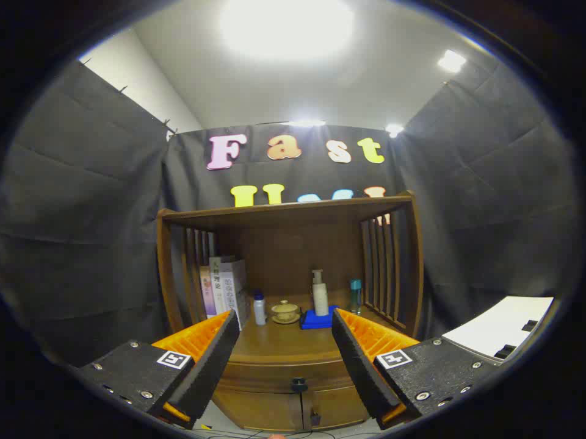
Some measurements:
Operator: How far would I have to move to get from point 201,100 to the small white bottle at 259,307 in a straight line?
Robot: 270.3 cm
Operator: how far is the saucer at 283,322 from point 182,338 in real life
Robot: 53.0 cm
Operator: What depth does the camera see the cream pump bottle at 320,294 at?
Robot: 58.3 cm
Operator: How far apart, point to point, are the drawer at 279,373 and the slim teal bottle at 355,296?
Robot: 37.1 cm
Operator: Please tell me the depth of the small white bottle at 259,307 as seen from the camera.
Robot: 53.5 cm
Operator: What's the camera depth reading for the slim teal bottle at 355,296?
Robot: 57.9 cm
